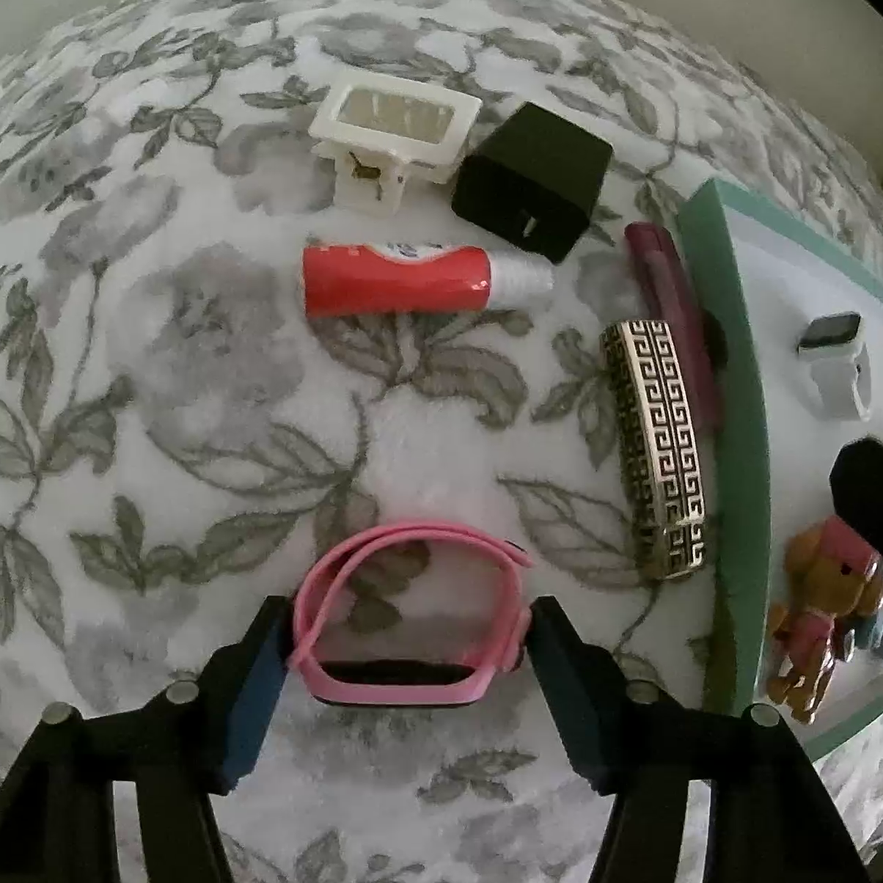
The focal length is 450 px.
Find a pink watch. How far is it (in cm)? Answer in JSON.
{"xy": [337, 682], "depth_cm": 10.3}
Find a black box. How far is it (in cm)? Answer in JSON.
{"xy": [529, 185], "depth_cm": 10.9}
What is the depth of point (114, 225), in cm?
12.5
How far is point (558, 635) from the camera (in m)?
0.10
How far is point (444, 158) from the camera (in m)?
0.11
